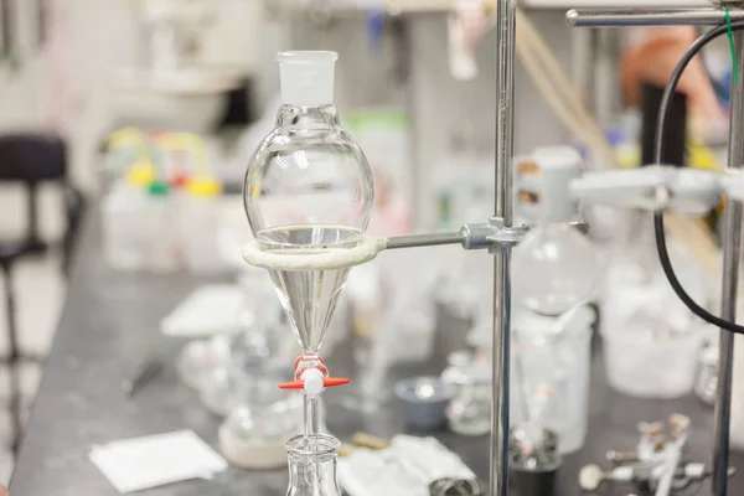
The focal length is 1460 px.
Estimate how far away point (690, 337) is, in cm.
128.7
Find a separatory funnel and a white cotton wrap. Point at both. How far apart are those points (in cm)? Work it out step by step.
Separatory funnel: at (310, 215), depth ≈ 90.6 cm
White cotton wrap: at (314, 256), depth ≈ 86.5 cm
Difference in the image plane ≈ 2.5 cm
Depth difference = 90.6 − 86.5 = 4.1 cm
Distance = √(difference in the image plane² + depth difference²) = √(2.5² + 4.1²) = 4.8 cm
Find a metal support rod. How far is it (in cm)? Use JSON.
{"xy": [650, 17], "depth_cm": 94.2}
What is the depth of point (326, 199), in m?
0.90
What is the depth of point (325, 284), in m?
0.89
